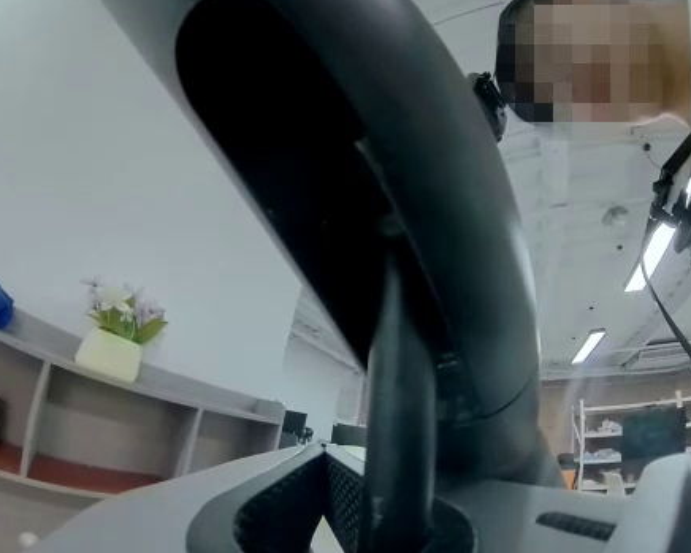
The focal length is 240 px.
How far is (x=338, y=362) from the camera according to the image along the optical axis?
4918mm

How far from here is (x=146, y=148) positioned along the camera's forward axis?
54.2cm

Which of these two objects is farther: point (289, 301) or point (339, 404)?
point (339, 404)

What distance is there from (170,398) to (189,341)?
211 mm

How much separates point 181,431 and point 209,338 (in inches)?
10.65

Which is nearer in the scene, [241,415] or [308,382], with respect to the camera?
[241,415]

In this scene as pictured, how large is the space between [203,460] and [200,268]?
1.795 feet

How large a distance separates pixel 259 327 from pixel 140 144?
67.6 centimetres

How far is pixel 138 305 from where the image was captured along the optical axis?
0.383 meters

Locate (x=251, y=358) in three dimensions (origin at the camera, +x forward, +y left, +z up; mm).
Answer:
(700, 303, -259)

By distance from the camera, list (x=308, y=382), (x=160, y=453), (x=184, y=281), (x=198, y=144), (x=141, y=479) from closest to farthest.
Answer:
(x=141, y=479) < (x=160, y=453) < (x=184, y=281) < (x=198, y=144) < (x=308, y=382)

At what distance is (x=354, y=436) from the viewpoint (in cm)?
236.5

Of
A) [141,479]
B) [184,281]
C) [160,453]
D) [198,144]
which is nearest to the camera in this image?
[141,479]

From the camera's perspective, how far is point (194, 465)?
0.429 metres

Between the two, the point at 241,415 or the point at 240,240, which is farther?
the point at 240,240

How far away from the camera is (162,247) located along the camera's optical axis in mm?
538

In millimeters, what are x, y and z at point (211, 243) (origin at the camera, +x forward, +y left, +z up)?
(674, 401, 114)

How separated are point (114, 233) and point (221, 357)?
438 mm

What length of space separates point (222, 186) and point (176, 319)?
1.561 ft

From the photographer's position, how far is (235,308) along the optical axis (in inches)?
27.42

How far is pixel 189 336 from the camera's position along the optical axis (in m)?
0.546

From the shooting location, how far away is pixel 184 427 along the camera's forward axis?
0.389 m

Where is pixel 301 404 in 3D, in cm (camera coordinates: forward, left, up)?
(386.4, 76.7, -230.6)
